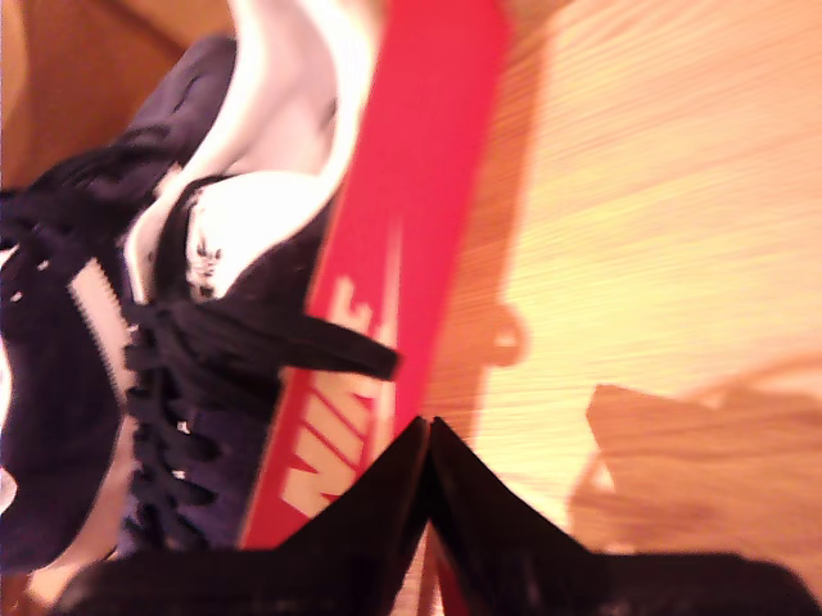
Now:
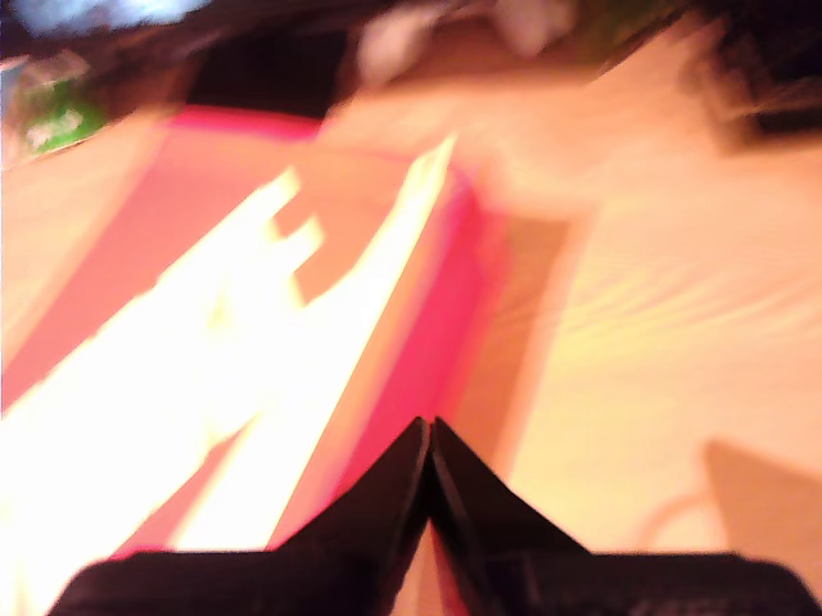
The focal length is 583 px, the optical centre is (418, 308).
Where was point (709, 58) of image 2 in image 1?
out of view
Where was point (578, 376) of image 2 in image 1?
[619, 129]
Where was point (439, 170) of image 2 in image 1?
out of view
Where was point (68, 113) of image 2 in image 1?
out of view
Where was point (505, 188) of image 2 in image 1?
out of view
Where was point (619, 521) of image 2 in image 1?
[718, 309]
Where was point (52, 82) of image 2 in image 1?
out of view
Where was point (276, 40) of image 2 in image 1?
out of view
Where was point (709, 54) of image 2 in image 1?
out of view
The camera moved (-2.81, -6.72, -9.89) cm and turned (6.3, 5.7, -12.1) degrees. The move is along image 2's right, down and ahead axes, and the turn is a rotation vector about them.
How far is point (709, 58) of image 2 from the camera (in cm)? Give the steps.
In image 1: out of view, so can't triangulate
Estimated depth: about 41.4 cm
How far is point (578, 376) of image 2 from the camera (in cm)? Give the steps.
In image 1: (619, 129)
Lens distortion: small
Corrected for the turn = (619, 129) rotated by (-6.3, -5.7, 12.1) degrees = (577, 238)
Parallax in y = 238 - 376 = -138 px
Pixels from centre = 238 - 308 = -70 px
Depth = (focal length * move down - pixels from centre * move ahead) / parallax = (583 * (-6.72) - (-70) * (-9.89)) / (-138) = (-3917.76 - 692.3) / (-138) = -4610.06 / (-138) = 33.4 cm
